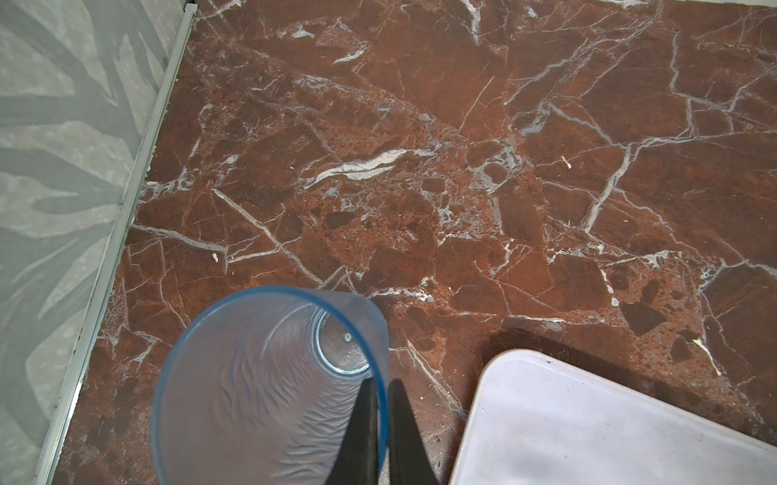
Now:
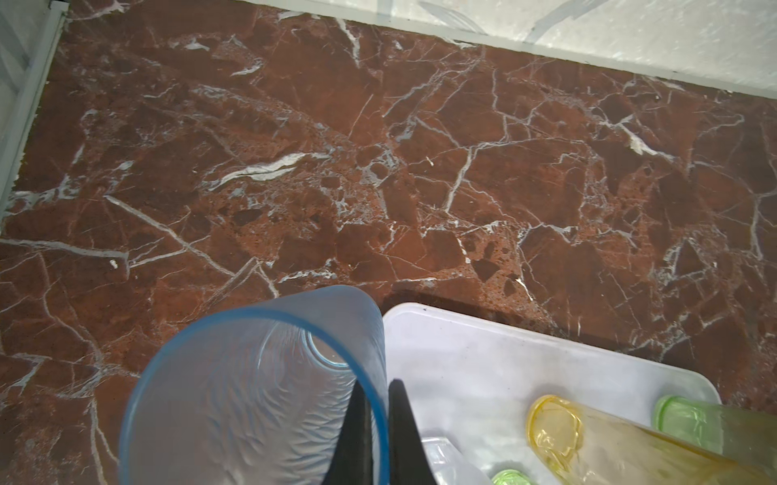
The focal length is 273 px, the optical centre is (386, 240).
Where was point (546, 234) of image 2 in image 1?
[752, 278]
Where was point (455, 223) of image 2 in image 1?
[599, 249]
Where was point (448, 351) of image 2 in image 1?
[577, 423]
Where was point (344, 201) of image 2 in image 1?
[448, 209]
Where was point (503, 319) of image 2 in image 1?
[666, 395]
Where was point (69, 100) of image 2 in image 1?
[192, 96]
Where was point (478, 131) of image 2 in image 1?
[643, 122]
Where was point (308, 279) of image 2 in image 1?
[400, 299]
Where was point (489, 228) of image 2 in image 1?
[653, 260]
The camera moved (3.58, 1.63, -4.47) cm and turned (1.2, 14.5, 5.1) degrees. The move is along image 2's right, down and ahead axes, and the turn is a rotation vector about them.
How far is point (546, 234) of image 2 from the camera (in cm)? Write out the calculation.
Match in image 1: (752, 278)
Lens distortion: small
With the camera's turn undone = (752, 278) rotated by (-1.2, -14.5, -5.1) degrees = (607, 252)
Disparity in x = 607 - 546 = 61 px
Pixels from centre = 607 - 386 = 221 px
Depth = (focal length * move right - pixels from centre * move ahead) / disparity = (273 * 3.58 - 221 * (-4.47)) / 61 = (977.34 - (-987.87)) / 61 = 1965.21 / 61 = 32.2 cm
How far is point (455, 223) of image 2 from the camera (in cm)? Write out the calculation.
Match in image 1: (599, 249)
Lens distortion: small
With the camera's turn undone = (599, 249) rotated by (-1.2, -14.5, -5.1) degrees = (505, 240)
Disparity in x = 505 - 455 = 50 px
Pixels from centre = 505 - 386 = 119 px
Depth = (focal length * move right - pixels from centre * move ahead) / disparity = (273 * 3.58 - 119 * (-4.47)) / 50 = (977.34 - (-531.93)) / 50 = 1509.27 / 50 = 30.2 cm
